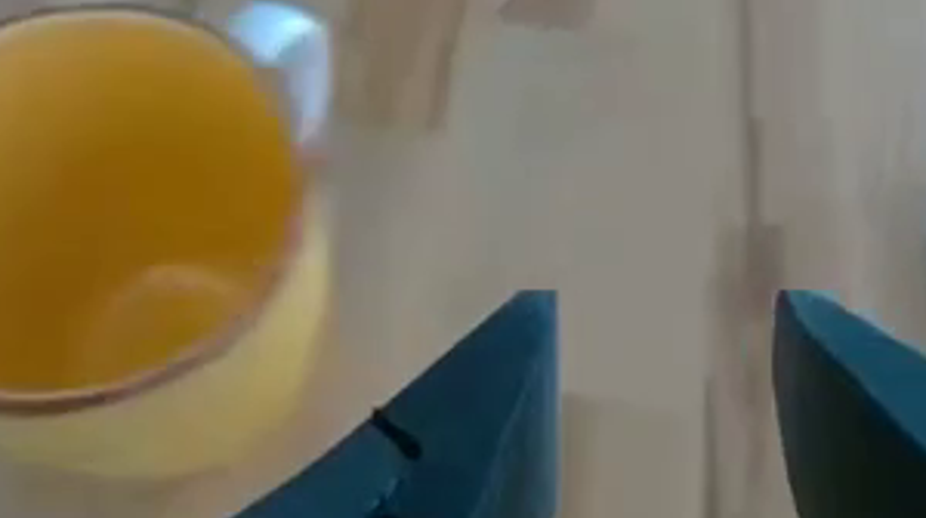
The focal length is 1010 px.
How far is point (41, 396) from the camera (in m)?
0.17
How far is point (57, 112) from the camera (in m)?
0.22
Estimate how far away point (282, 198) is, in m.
0.21
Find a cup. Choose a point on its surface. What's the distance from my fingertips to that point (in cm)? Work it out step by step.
Where the fingertips would meet: pixel (689, 346), depth ≈ 10.9 cm
Cup: pixel (75, 245), depth ≈ 24.8 cm
Forward = object depth − fingertip depth = 24.8 − 10.9 = 13.9 cm
Right of the fingertips ≈ -13.8 cm
Down from the fingertips ≈ -0.1 cm
Total distance = √(forward² + right² + down²) = √(13.9² + (-13.8)² + (-0.1)²) = 19.6 cm
